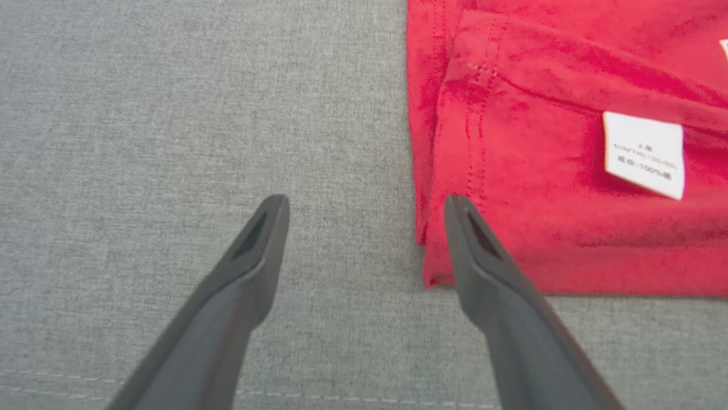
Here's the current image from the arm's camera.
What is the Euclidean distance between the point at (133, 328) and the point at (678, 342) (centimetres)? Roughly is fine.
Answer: Approximately 19 centimeters.
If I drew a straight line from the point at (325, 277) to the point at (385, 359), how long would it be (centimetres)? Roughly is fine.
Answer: Roughly 3 centimeters.
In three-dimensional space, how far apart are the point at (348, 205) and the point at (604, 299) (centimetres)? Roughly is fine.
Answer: I'd say 10 centimeters.
